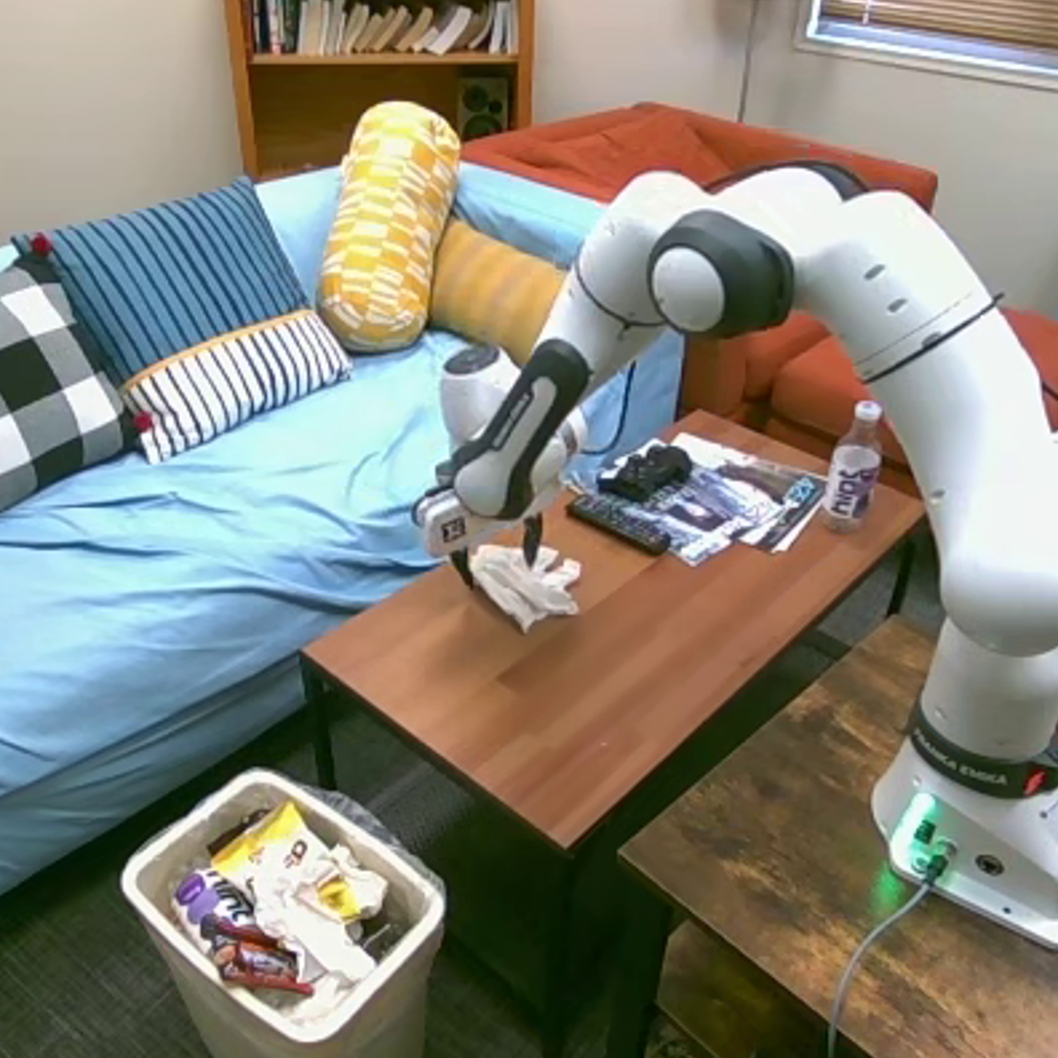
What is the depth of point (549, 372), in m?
1.016
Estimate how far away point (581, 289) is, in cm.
98.9
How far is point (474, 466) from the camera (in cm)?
112.3
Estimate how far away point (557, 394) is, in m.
1.026
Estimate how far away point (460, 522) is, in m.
1.315
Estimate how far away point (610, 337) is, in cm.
99.3
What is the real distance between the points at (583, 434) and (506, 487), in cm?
13.5
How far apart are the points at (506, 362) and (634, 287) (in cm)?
27.8
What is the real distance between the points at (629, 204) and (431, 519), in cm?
49.7
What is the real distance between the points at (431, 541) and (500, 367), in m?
0.245
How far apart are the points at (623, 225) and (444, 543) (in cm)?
51.8
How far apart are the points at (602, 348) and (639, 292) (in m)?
0.073
